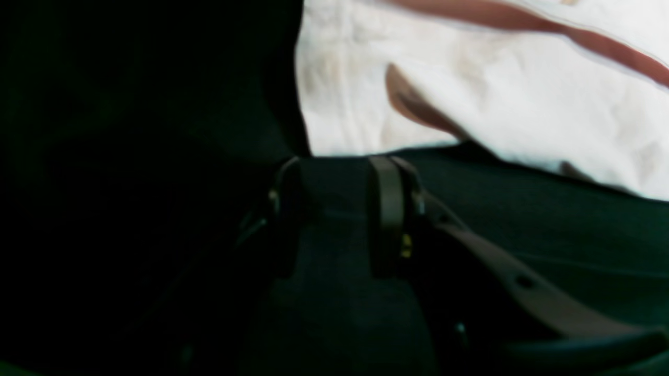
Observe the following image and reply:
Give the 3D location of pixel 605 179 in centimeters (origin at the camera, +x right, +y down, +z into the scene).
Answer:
(14.4, -0.6, 15.2)

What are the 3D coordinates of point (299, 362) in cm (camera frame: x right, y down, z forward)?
(-2.1, 8.6, 14.2)

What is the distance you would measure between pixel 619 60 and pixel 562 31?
3.8 centimetres

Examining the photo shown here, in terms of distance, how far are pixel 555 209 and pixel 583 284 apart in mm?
41

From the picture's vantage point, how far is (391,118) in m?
0.150

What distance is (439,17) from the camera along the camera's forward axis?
165mm

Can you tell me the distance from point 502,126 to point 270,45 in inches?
5.27

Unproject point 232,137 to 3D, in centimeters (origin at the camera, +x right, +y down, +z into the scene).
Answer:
(-5.9, -3.0, 15.7)

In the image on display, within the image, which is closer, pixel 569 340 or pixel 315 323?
pixel 569 340

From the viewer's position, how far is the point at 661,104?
0.523ft

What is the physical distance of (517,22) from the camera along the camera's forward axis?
0.532ft

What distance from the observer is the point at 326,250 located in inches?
5.84

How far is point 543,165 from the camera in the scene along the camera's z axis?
0.488 ft

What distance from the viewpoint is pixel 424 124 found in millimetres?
147

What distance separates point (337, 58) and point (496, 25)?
0.324 feet

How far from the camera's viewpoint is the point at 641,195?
0.153 metres

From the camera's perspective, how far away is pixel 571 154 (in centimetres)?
14.9

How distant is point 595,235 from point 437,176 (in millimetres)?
90

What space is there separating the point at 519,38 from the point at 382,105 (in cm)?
9.1
